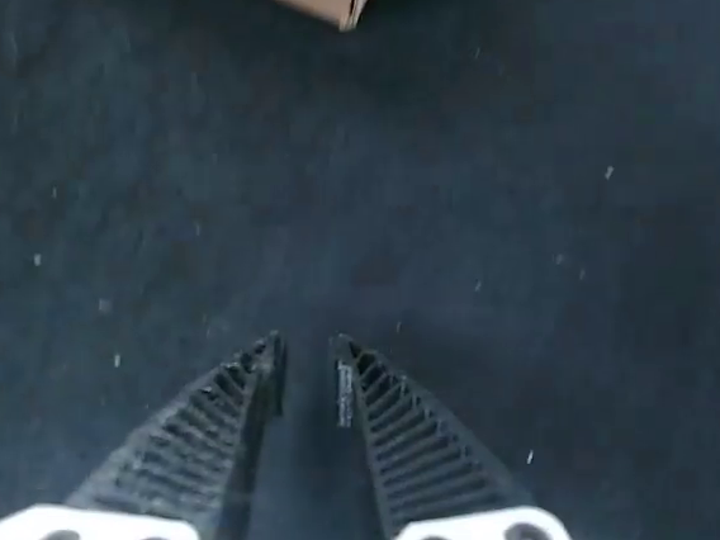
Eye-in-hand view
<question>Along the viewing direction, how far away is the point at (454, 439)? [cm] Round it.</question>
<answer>About 10 cm</answer>
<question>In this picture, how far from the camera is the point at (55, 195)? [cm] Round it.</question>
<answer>About 14 cm</answer>
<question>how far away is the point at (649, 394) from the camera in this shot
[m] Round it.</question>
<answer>About 0.15 m</answer>
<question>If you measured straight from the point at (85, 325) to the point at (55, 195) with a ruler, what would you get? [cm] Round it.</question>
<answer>About 3 cm</answer>
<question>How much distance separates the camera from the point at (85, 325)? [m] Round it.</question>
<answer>About 0.14 m</answer>
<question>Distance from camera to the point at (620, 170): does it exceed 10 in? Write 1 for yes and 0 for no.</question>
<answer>0</answer>
